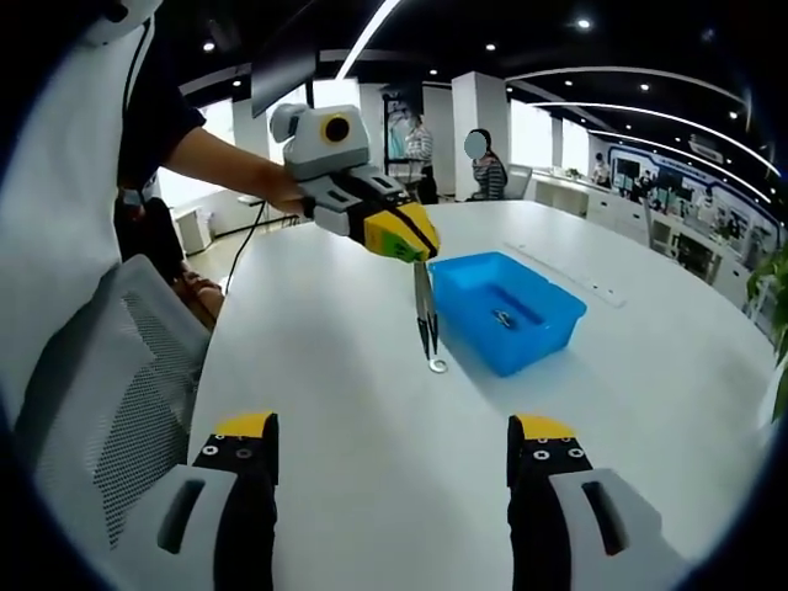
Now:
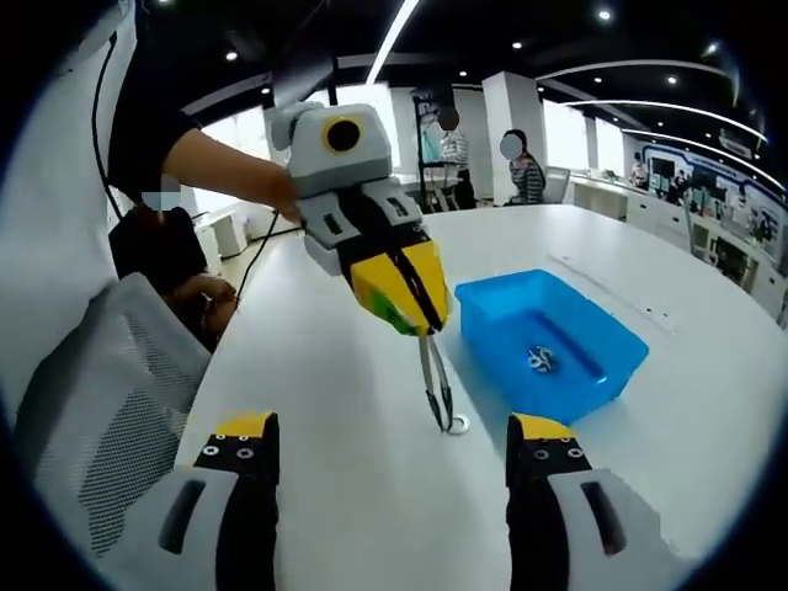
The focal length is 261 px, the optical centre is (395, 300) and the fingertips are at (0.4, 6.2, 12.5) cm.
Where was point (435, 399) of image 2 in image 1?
[425, 325]
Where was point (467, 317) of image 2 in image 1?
[439, 286]
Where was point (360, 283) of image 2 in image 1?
[372, 231]
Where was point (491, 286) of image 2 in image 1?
[458, 264]
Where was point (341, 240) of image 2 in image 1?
[349, 205]
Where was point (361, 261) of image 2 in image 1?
[371, 216]
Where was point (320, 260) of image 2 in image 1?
[329, 225]
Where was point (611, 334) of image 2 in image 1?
[554, 298]
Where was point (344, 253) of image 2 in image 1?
[353, 214]
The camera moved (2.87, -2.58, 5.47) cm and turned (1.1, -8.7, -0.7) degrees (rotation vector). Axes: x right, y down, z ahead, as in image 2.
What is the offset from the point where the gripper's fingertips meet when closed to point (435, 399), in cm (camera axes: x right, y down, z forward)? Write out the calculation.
In image 1: (425, 325)
Lens distortion: too large to triangulate
Estimated depth ≈ 16.0 cm
Right of the camera ≈ 2.6 cm
Down from the camera ≈ 6.4 cm
From the fingertips = (right, down, depth) - fingertips = (2.6, 6.4, 16.0) - (0.4, 6.2, 12.5) = (2.2, 0.2, 3.5) cm
Is that point where the fingertips would close? no
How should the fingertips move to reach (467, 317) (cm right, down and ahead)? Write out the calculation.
In image 1: (439, 286)
Lens distortion: small
Without the rotation = (439, 286) rotated by (-1.1, 8.7, 0.7) degrees = (481, 291)
Disparity in y = 291 - 317 = -26 px
Pixels from centre = 291 - 300 = -9 px
Depth = (focal length * move down - pixels from centre * move ahead) / disparity = (261 * (-2.58) - (-9) * 5.47) / (-26) = (-673.38 - (-49.23)) / (-26) = -624.15 / (-26) = 24.0 cm
Right of the camera ≈ 6.8 cm
Down from the camera ≈ 1.5 cm
From the fingertips = (right, down, depth) - fingertips = (6.8, 1.5, 24.0) - (0.4, 6.2, 12.5) = (6.4, -4.7, 11.5) cm
Is that point where the fingertips would close? no
